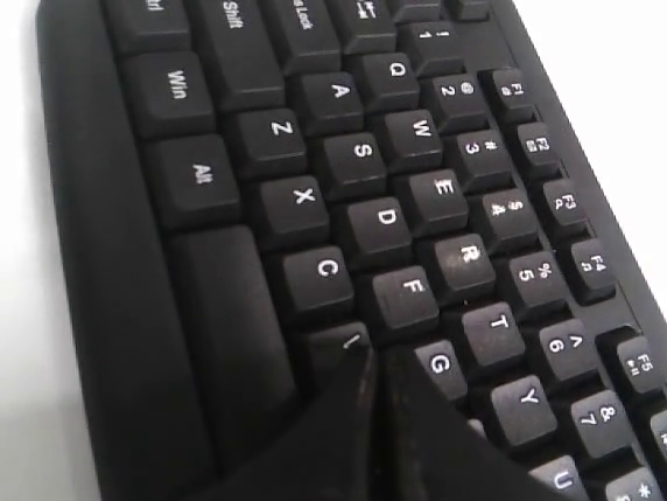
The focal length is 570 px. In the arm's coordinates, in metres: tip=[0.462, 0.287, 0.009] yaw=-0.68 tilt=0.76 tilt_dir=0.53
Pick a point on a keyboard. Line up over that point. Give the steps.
Keyboard: pixel (356, 283)
Where the gripper would land: (371, 420)
Offset right in the picture ≈ -0.003 m
Offset up in the picture ≈ 0.032 m
Picture right, in the arm's axes = (cos(yaw), sin(yaw)) = (cos(-0.68), sin(-0.68)) = (0.778, -0.629)
Picture up, in the arm's axes = (-sin(yaw), cos(yaw)) = (0.629, 0.778)
Move = offset right × picture right + offset up × picture up = -0.003 × (0.778, -0.629) + 0.032 × (0.629, 0.778) = (0.018, 0.027) m
New position = tip + move = (0.462, 0.287) + (0.018, 0.027) = (0.480, 0.314) m
Length of the move = √(0.018² + 0.027²) = 0.032 m
Lined up before moving (within 0.02 m)? 0.032 ≥ 0.02, so no
